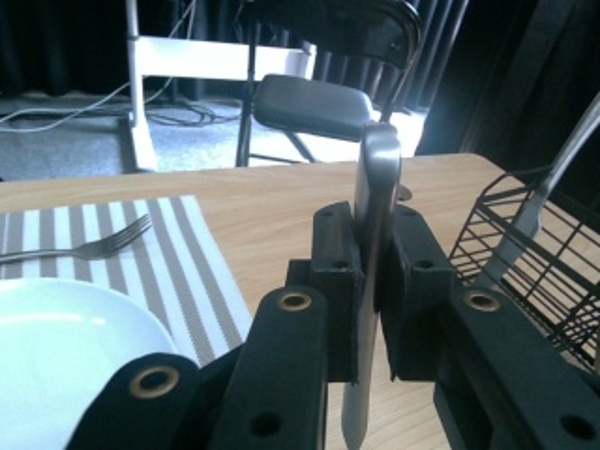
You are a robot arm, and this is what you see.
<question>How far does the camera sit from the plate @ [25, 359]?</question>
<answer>27 cm.</answer>
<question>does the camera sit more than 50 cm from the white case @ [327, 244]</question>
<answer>No white case in view, so I can't say.</answer>
